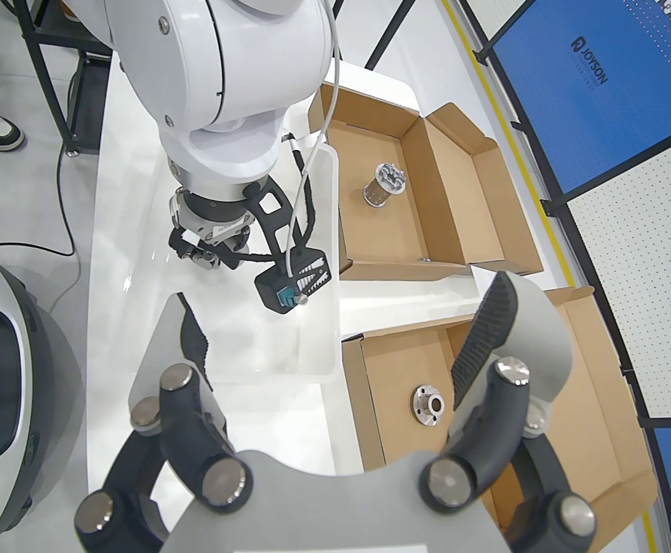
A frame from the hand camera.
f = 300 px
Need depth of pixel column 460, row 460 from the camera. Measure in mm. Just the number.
62
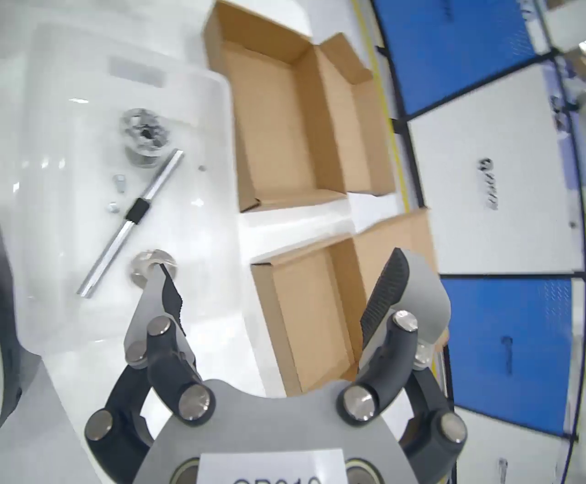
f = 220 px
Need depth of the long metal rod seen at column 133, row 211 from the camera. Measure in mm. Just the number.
273
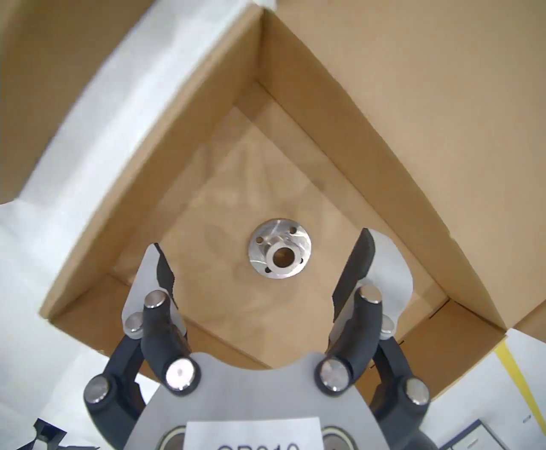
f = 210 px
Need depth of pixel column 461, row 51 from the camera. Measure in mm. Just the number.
91
